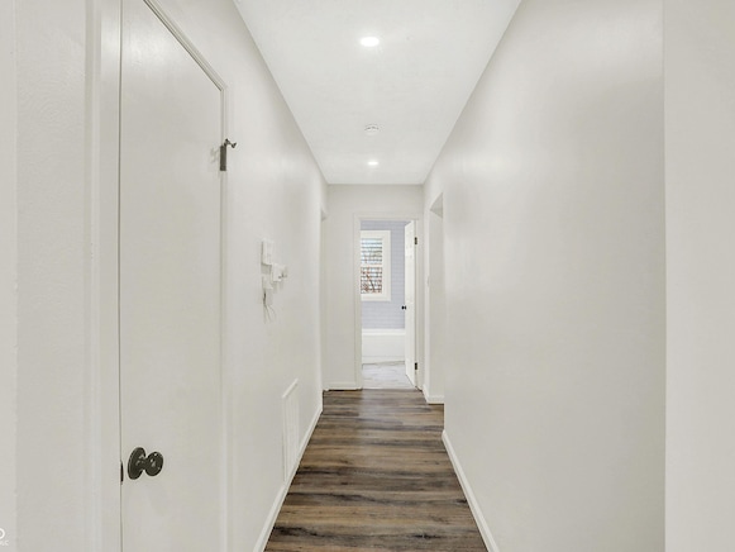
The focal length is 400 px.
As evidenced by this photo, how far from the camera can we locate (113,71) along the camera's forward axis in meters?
0.85

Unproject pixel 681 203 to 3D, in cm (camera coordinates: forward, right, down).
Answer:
(78, 62, -14)

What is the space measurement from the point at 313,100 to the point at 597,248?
208 cm

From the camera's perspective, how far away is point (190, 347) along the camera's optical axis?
1.23 m

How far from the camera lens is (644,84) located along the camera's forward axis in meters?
0.83

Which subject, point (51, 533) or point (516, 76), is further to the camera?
point (516, 76)

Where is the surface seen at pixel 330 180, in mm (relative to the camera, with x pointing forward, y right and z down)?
(4629, -421, -1101)

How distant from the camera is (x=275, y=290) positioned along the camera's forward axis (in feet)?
7.49

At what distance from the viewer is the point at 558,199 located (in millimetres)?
1238

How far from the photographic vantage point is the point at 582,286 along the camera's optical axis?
1096 mm

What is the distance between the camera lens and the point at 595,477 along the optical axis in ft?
3.41

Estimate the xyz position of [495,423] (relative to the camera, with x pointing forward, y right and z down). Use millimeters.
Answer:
(1900, 610, 703)

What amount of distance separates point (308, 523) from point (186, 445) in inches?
52.7

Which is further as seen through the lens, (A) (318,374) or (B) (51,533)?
(A) (318,374)

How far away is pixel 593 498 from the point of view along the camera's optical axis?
3.43ft

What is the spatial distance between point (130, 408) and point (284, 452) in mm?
1680

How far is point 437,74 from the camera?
7.24 feet

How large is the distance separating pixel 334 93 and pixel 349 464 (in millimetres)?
2513

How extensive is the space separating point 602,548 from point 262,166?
1.94 meters

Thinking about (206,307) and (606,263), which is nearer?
(606,263)

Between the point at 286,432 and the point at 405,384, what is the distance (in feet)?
9.47

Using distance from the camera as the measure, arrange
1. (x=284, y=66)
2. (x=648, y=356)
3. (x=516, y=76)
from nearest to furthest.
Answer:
(x=648, y=356), (x=516, y=76), (x=284, y=66)

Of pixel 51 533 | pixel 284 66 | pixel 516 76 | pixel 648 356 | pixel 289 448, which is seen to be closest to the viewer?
pixel 51 533
